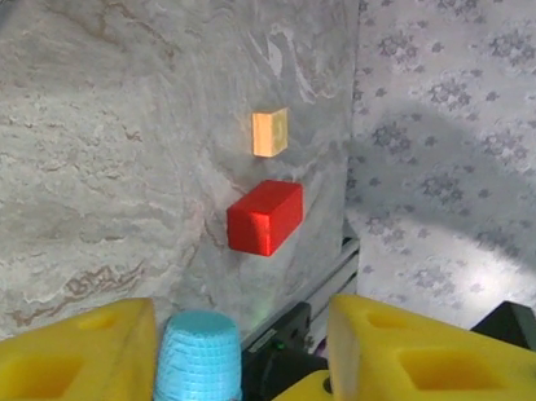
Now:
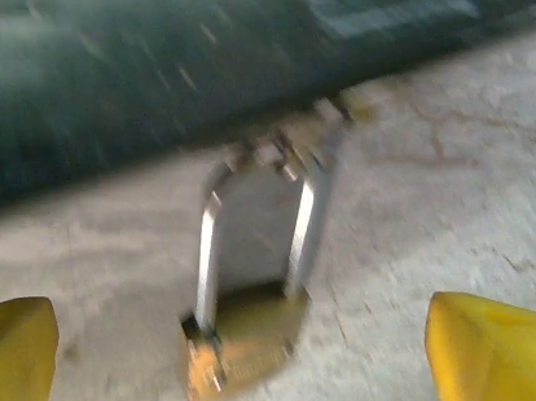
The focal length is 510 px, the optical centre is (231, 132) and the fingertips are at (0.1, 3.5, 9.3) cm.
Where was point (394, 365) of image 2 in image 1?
[18, 173]
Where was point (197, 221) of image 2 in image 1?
out of view
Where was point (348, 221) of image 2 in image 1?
[16, 47]
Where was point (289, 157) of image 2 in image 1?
out of view
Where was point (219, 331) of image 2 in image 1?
out of view
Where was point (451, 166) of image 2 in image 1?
[107, 43]
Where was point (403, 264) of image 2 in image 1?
[48, 99]
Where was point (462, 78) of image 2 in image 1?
out of view
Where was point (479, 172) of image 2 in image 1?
[125, 57]
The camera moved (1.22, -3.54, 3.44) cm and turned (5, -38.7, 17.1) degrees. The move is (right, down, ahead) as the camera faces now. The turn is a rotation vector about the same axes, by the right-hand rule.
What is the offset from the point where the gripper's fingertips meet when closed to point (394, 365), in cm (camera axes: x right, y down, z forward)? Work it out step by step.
Match in image 1: (18, 173)
Lens distortion: small
With the camera's turn undone = (18, 173) rotated by (-5, 38.7, -17.1) degrees = (401, 225)
Shift in y = 225 - 365 = -140 px
Pixels from centre = 225 - 132 = 93 px
Depth = (focal length · move down - pixels from centre · move ahead) / shift = (510 · (-3.54) - 93 · 3.44) / (-140) = (-1805.4 - 319.92) / (-140) = -2125.32 / (-140) = 15.2 cm
Right of the camera = (x - centre x) · depth / focal length = (394 - 231) · 15.2 / 510 = 4.9 cm
Down from the camera = (y - centre y) · depth / focal length = (365 - 132) · 15.2 / 510 = 6.9 cm
Offset = (right, down, depth) - fingertips = (4.9, 6.9, 15.2) - (0.1, 3.5, 9.3) = (4.8, 3.4, 5.9) cm
Would the fingertips close on that exact spot? no
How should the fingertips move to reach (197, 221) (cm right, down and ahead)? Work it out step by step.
Match in image 1: out of view, so can't triangulate
Depth by eye ≈ 13.4 cm
Right of the camera = (x - centre x) · depth / focal length = (197 - 231) · 13.4 / 510 = -0.9 cm
Down from the camera = (y - centre y) · depth / focal length = (221 - 132) · 13.4 / 510 = 2.3 cm
Offset = (right, down, depth) - fingertips = (-0.9, 2.3, 13.4) - (0.1, 3.5, 9.3) = (-1.0, -1.2, 4.1) cm
Would the fingertips close on that exact spot? no
